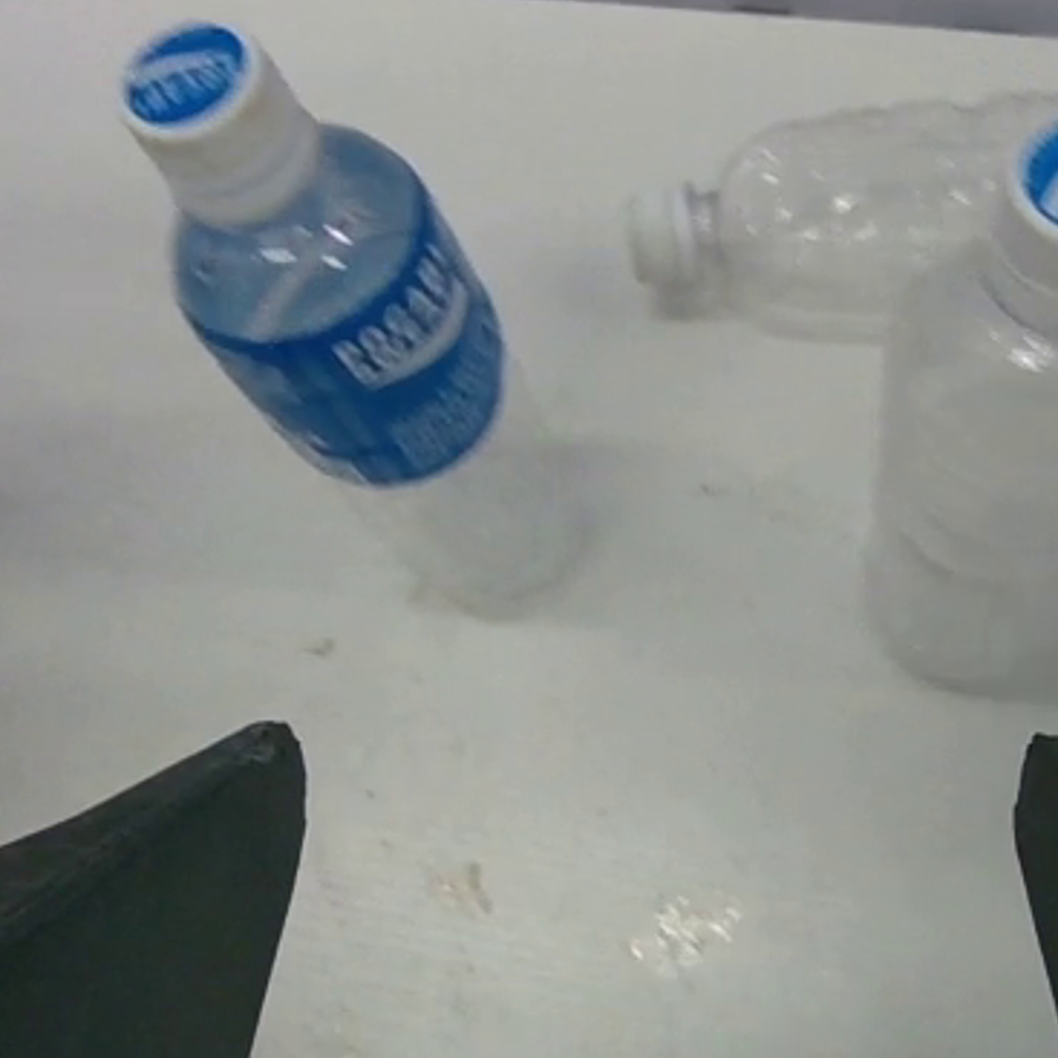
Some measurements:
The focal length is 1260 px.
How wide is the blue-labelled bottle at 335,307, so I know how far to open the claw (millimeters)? 58 millimeters
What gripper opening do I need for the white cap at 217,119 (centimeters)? 2.9 centimeters
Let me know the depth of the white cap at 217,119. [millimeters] 229 millimeters
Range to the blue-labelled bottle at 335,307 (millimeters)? 265 millimeters
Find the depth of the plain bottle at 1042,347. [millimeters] 239 millimeters
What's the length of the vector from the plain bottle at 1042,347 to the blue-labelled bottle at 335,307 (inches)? 5.7 inches
